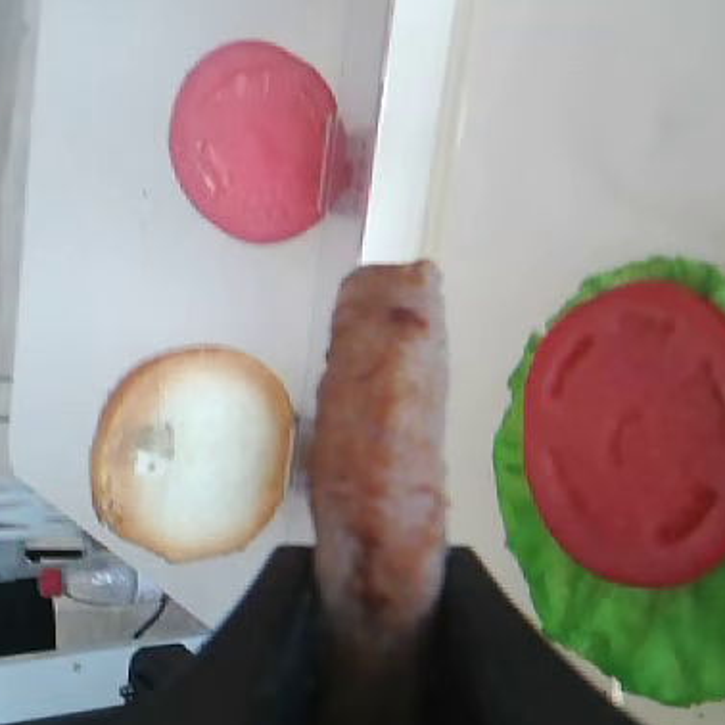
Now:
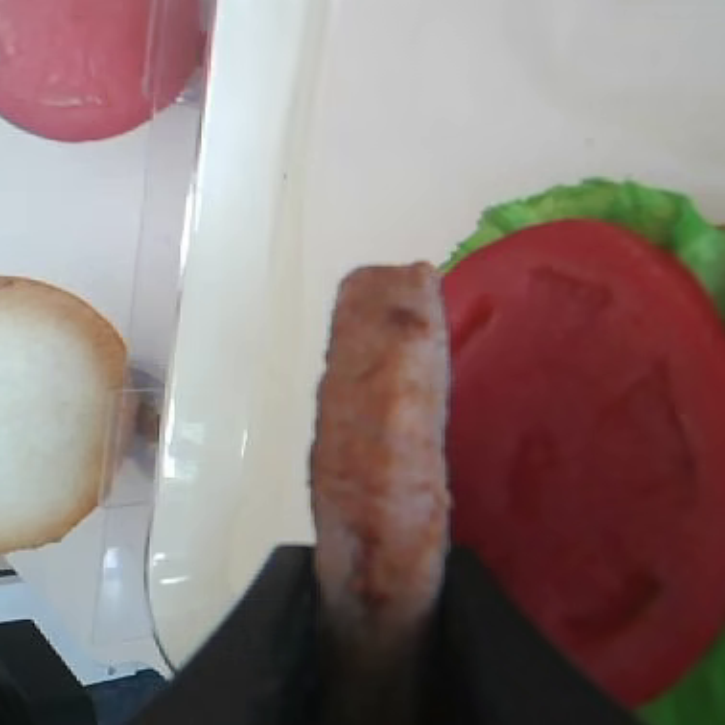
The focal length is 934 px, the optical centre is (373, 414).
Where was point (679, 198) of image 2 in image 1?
[710, 266]
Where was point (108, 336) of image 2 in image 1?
[278, 391]
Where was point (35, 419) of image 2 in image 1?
[229, 452]
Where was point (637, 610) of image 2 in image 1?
[700, 513]
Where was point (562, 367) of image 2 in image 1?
[644, 371]
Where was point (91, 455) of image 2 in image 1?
[266, 481]
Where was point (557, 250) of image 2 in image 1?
[636, 301]
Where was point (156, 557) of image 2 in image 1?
hidden
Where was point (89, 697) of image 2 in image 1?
hidden
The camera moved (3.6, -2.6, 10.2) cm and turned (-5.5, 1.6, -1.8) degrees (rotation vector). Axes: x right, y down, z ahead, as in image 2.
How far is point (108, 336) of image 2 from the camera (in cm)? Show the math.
Same point in image 1: (278, 391)
Lens distortion: small
With the camera's turn undone = (278, 391) rotated by (5.5, -1.6, 1.8) degrees = (253, 297)
Parallax in x = 253 - 108 = 145 px
Pixels from centre = 253 - 373 = -120 px
Depth = (focal length × move right - pixels from centre × move ahead) / parallax = (934 × 3.6 - (-120) × 10.2) / 145 = (3362.4 - (-1224)) / 145 = 4586.4 / 145 = 31.6 cm
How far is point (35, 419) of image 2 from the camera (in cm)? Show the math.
Same point in image 1: (229, 452)
Lens distortion: small
With the camera's turn undone = (229, 452) rotated by (5.5, -1.6, 1.8) degrees = (202, 357)
Parallax in x = 202 - 35 = 167 px
Pixels from centre = 202 - 373 = -171 px
Depth = (focal length × move right - pixels from centre × move ahead) / parallax = (934 × 3.6 - (-171) × 10.2) / 167 = (3362.4 - (-1744.2)) / 167 = 5106.6 / 167 = 30.6 cm
